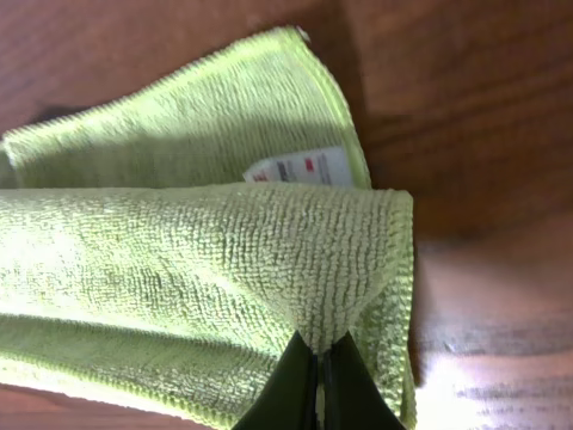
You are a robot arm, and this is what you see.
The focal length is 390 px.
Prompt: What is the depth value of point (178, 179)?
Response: 0.143m

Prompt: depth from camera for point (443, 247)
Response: 0.110m

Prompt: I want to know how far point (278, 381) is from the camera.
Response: 0.066m

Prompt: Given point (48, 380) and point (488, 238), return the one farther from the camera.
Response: point (48, 380)

